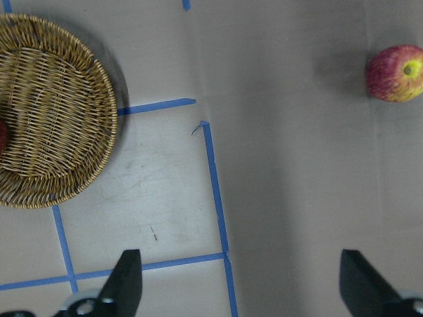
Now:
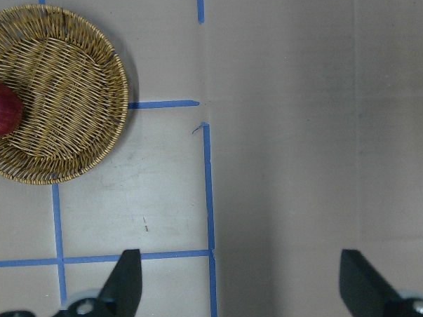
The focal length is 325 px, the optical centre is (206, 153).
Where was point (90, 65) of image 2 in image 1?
[71, 73]
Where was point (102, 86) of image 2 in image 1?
[87, 94]
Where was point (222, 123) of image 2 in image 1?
[222, 119]
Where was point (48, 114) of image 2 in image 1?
[35, 131]
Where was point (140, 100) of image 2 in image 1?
[131, 104]
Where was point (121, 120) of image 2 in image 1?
[112, 131]
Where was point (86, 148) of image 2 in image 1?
[80, 162]
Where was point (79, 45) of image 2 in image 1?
[56, 52]
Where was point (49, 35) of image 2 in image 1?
[21, 45]
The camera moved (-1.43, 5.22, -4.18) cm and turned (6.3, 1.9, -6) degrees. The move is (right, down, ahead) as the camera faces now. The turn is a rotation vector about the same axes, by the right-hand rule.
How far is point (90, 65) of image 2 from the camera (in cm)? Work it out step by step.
Same point in image 1: (71, 73)
Lens distortion: small
Without the rotation = (71, 73) rotated by (-6.3, -1.9, 6) degrees = (69, 95)
Disparity in y = 95 − 65 = 30 px
Pixels from centre = 95 − 153 = -58 px
Depth = (focal length × move down − pixels from centre × move ahead) ÷ disparity = (325 × 5.22 − (-58) × (-4.18)) ÷ 30 = (1696.5 − 242.44) ÷ 30 = 1454.06 ÷ 30 = 48.5 cm
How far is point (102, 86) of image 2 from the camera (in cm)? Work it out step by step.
Same point in image 1: (87, 94)
Lens distortion: small
Without the rotation = (87, 94) rotated by (-6.3, -1.9, 6) degrees = (82, 117)
Disparity in y = 117 − 86 = 31 px
Pixels from centre = 117 − 153 = -36 px
Depth = (focal length × move down − pixels from centre × move ahead) ÷ disparity = (325 × 5.22 − (-36) × (-4.18)) ÷ 31 = (1696.5 − 150.48) ÷ 31 = 1546.02 ÷ 31 = 49.9 cm
